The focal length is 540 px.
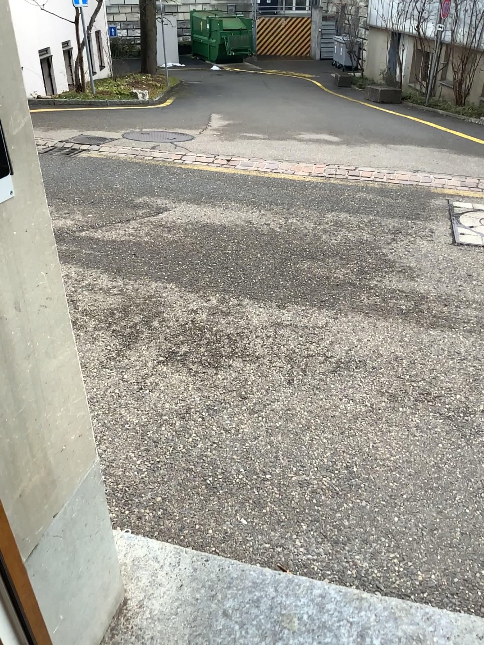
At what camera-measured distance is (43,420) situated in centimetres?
99

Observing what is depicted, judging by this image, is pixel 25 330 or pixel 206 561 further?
pixel 206 561

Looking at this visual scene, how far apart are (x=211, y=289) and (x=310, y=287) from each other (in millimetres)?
642

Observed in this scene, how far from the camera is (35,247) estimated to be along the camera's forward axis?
90 cm

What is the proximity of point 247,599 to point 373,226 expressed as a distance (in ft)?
11.6

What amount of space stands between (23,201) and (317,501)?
1551mm

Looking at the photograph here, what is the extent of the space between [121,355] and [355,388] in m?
1.19

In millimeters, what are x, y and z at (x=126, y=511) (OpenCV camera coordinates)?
(-401, 684, 1870)

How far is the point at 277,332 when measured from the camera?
118 inches

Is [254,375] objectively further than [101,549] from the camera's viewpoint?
Yes

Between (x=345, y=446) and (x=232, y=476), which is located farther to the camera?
(x=345, y=446)

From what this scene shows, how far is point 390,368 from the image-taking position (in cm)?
273

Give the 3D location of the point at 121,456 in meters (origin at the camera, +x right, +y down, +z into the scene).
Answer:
(-0.47, 0.56, 2.12)

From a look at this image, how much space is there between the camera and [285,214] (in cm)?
470

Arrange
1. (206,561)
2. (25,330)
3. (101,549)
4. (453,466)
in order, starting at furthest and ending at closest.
(453,466)
(206,561)
(101,549)
(25,330)

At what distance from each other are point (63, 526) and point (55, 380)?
33 cm

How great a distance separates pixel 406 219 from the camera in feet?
15.4

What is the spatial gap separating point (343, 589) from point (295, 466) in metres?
0.61

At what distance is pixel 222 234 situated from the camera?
423 centimetres

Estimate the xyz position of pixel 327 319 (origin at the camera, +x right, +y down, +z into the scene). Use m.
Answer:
(0.51, 0.03, 3.13)

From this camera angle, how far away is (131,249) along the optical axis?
154 inches

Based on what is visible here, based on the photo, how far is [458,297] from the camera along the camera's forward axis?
343 cm

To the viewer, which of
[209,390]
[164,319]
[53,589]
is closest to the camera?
[53,589]
